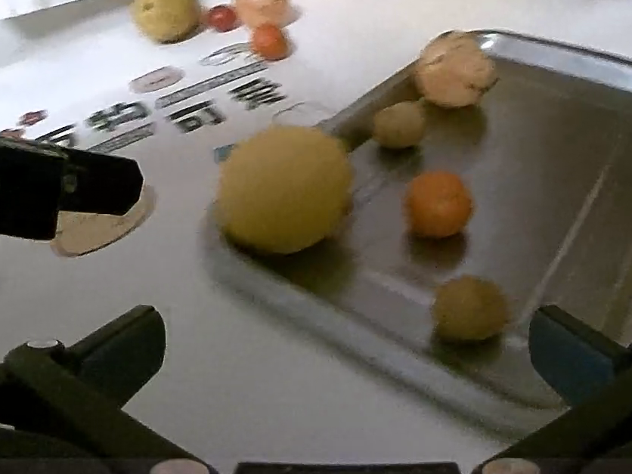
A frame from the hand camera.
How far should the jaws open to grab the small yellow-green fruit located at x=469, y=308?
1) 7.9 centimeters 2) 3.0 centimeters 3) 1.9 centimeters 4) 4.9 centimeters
2
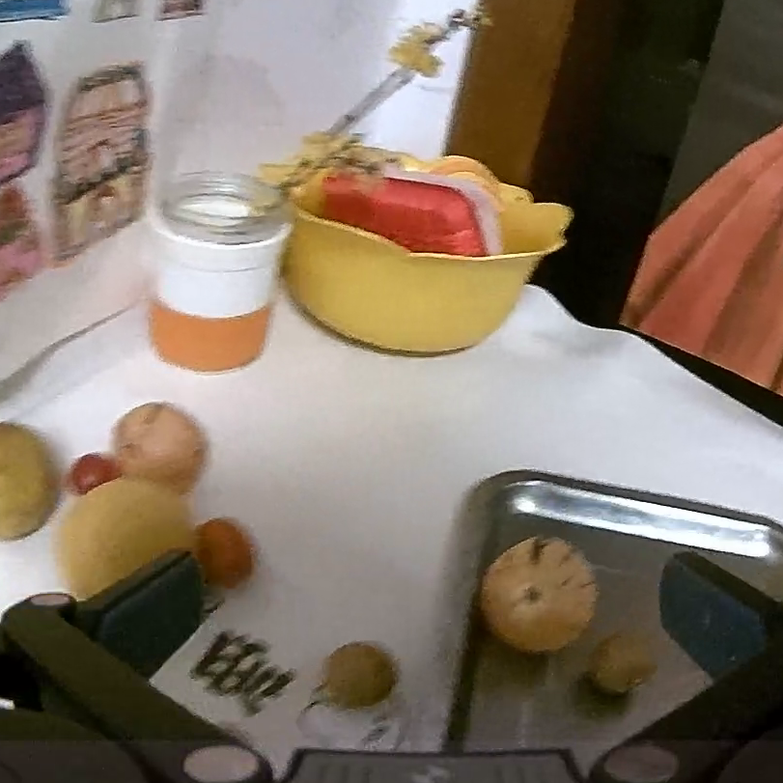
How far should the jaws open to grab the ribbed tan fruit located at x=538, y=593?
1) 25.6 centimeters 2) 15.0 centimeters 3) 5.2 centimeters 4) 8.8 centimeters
3
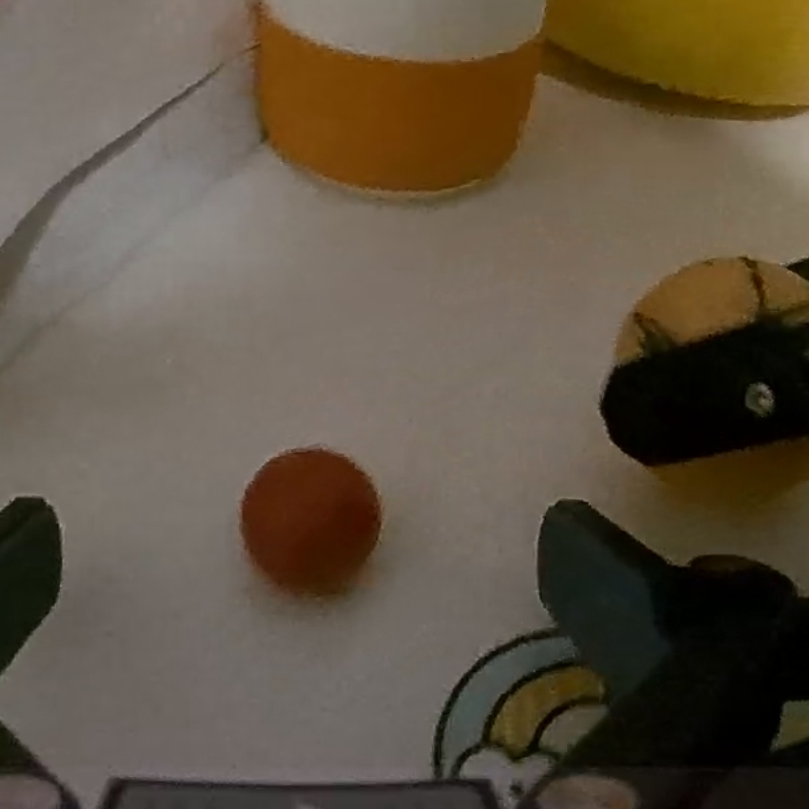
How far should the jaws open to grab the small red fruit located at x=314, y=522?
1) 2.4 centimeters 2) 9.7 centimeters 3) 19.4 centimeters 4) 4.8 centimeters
1
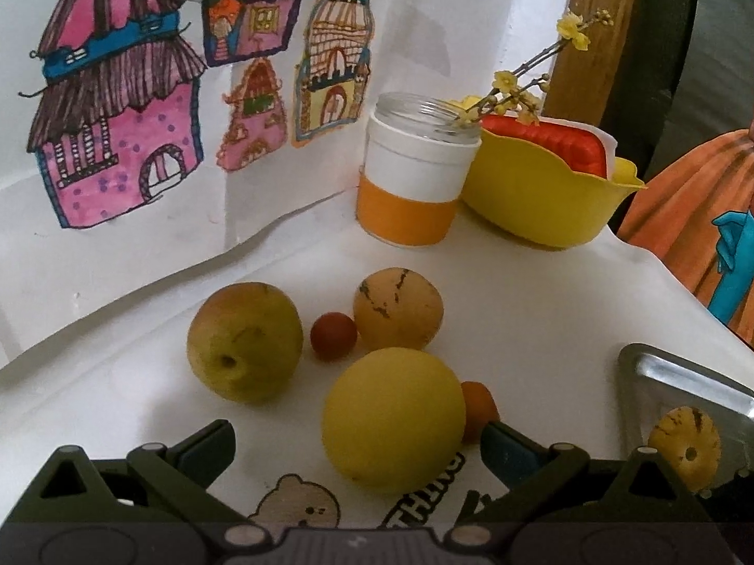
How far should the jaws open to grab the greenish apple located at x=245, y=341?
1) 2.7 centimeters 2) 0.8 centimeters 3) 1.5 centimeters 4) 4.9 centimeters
4
